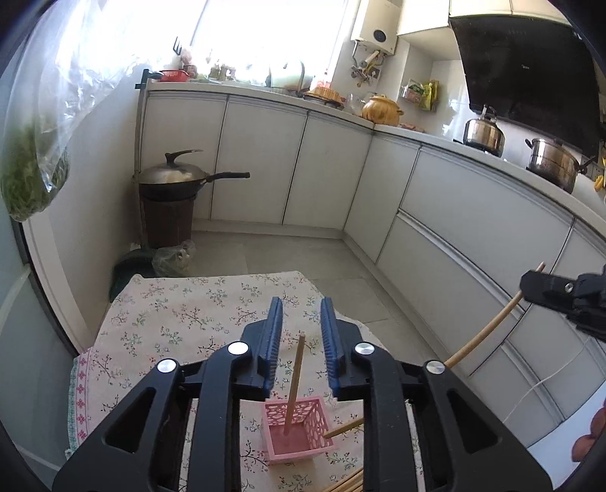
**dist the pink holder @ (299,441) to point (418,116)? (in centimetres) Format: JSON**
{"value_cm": 192.4}

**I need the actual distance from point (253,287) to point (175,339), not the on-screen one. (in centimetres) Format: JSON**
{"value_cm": 22.6}

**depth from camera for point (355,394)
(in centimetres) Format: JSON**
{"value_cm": 6.5}

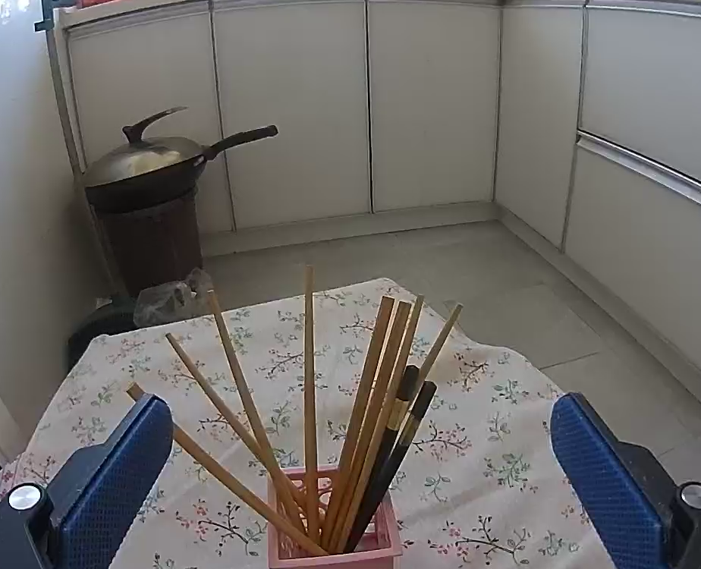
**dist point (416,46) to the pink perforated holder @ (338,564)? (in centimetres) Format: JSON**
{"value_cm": 124.7}

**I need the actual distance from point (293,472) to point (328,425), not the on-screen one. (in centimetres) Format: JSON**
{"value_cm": 16.2}

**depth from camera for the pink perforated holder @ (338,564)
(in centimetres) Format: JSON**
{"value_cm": 23.4}

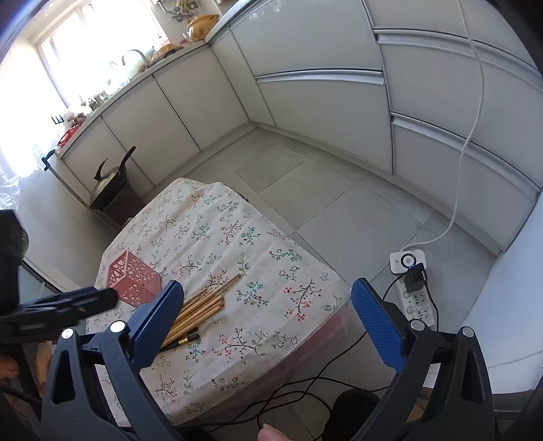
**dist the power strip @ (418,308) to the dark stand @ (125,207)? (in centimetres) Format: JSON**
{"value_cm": 136.5}

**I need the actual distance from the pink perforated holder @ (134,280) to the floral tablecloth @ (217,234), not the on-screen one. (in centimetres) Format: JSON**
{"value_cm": 19.2}

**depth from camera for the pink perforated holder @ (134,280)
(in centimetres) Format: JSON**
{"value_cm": 31.4}

